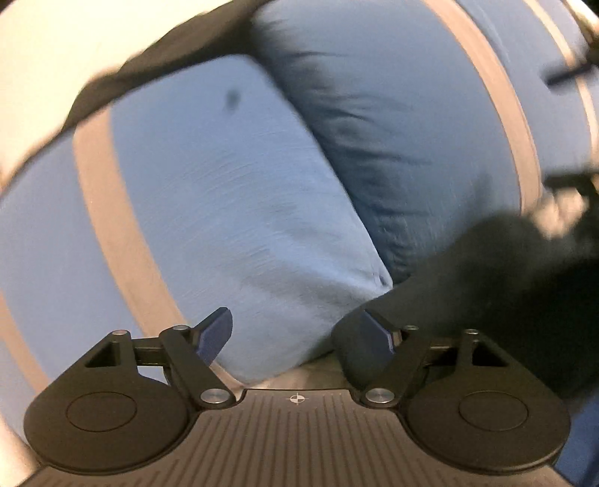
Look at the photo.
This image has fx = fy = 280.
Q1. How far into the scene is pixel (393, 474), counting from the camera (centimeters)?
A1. Depth: 3.5 centimetres.

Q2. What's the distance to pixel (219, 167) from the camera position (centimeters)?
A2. It's 26.5 centimetres away.

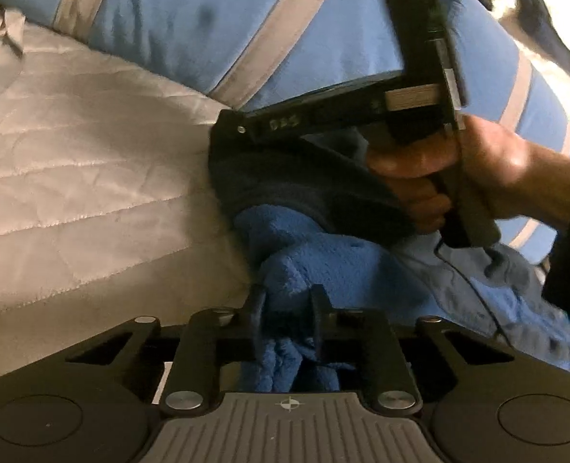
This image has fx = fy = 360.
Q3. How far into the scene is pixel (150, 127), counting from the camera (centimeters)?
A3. Depth: 26.6 centimetres.

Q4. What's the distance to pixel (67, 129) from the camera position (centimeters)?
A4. It's 20.7 centimetres away.

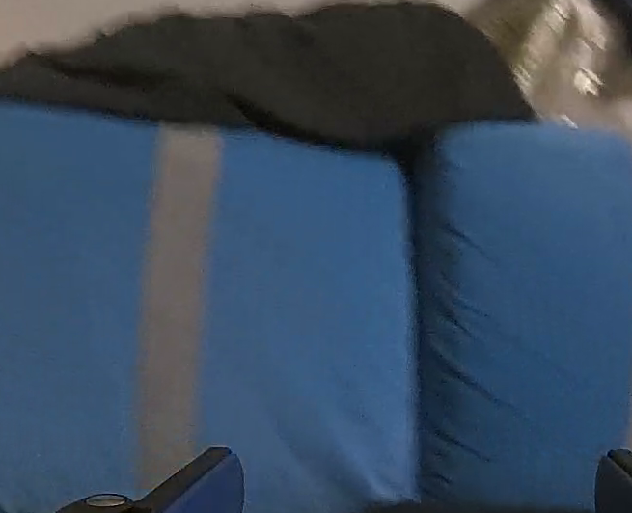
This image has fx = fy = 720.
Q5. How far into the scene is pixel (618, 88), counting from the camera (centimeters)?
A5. Depth: 59.0 centimetres.

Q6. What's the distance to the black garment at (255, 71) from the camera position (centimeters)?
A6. It's 53.6 centimetres away.

